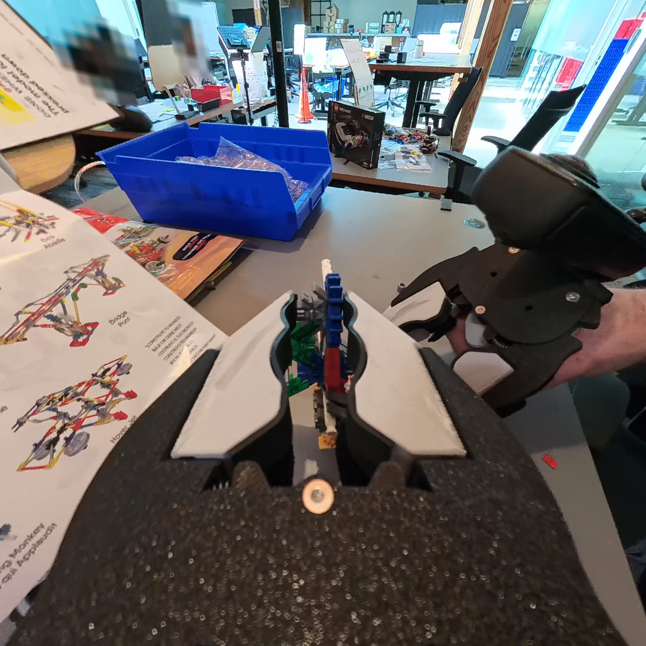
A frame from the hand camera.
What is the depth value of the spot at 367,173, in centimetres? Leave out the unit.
150.2
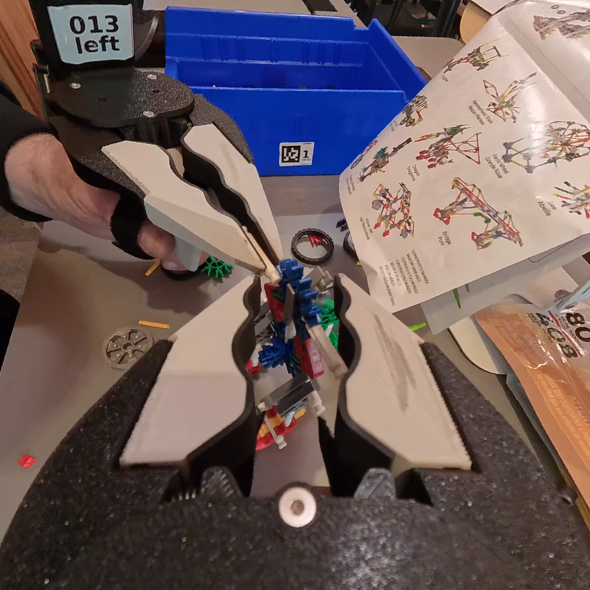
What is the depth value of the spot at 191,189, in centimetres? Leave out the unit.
15.5
